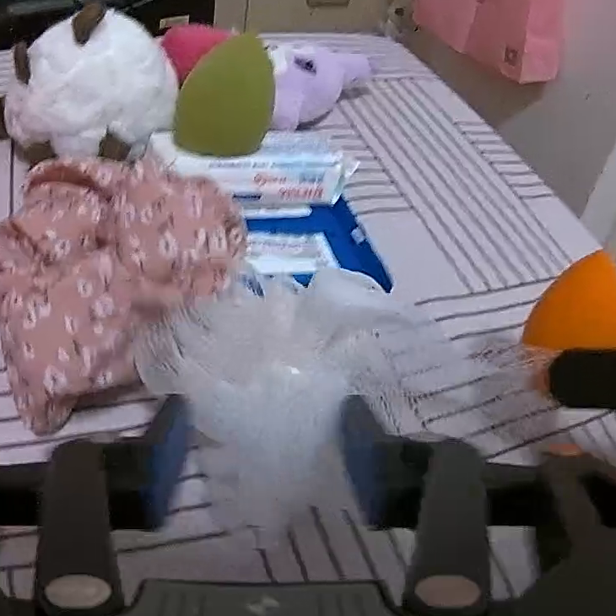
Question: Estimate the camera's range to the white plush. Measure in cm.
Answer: ~25.8cm.

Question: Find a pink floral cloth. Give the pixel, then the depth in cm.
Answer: (x=101, y=266), 18.0cm

